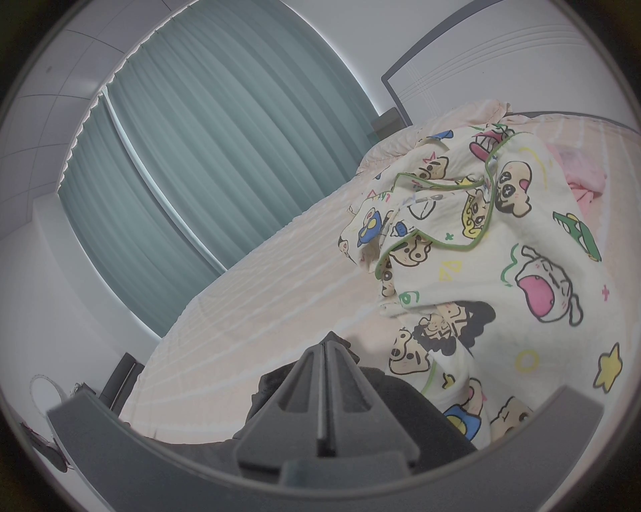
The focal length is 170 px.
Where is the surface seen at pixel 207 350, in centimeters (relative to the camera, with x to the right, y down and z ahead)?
(-27.3, 23.0, 34.3)

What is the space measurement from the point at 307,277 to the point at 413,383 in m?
0.265

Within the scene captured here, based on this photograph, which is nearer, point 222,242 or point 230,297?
point 230,297

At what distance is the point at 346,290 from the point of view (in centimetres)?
24.1

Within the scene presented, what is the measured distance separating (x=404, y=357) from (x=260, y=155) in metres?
1.385

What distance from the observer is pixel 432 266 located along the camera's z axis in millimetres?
120

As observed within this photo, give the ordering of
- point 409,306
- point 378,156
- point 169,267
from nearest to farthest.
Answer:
1. point 409,306
2. point 378,156
3. point 169,267

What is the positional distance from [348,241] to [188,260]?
64.56 inches

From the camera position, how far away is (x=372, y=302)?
0.194 meters

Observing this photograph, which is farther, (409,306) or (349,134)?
(349,134)

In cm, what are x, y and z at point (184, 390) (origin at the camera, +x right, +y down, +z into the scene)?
(-29.8, 29.5, 25.6)

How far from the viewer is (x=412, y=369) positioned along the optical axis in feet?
0.338

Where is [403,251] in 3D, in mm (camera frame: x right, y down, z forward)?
(73, -4, 142)

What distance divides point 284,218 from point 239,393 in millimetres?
1251

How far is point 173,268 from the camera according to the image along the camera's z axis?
1.327 m

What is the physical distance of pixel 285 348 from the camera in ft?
0.711

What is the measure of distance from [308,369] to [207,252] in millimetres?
1588

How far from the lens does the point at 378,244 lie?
21.2cm

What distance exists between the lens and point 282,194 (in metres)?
1.256

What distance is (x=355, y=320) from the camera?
190 millimetres

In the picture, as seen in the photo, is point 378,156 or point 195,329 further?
point 378,156

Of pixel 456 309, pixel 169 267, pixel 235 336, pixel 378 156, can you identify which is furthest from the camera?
pixel 169 267

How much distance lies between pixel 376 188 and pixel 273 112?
1.284 metres
